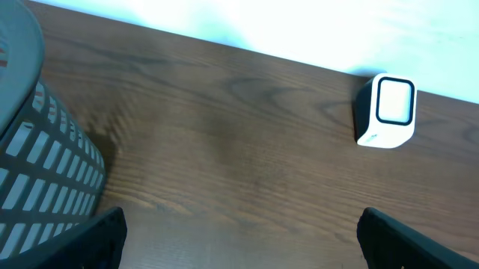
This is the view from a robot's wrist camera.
- Do I correct left or right to get aligned with the grey basket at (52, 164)?
- Left
- Looking down the gripper's axis, how far ahead of the tips is the grey basket?
- Around 4.7 inches
